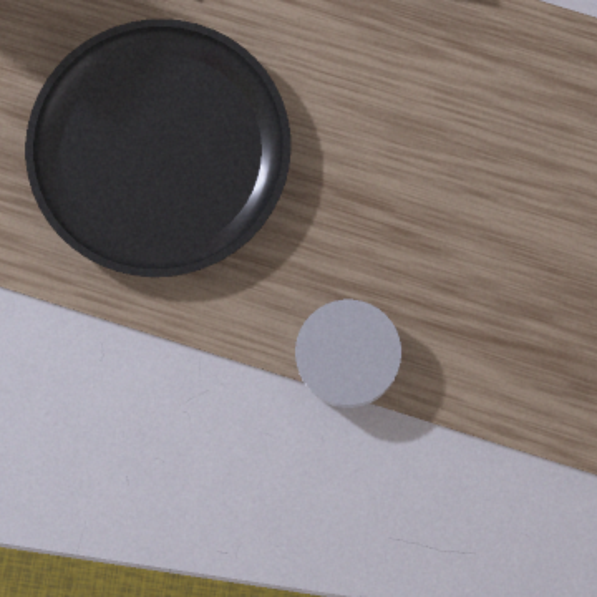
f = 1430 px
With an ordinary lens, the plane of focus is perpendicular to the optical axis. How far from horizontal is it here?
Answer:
9 degrees
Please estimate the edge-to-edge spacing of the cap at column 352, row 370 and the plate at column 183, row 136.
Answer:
0.051 m
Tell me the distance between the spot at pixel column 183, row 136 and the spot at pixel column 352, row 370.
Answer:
0.157 m
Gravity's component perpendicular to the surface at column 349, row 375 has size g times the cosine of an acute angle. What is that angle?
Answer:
0 degrees
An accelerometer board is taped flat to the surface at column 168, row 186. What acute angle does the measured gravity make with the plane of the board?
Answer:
90 degrees
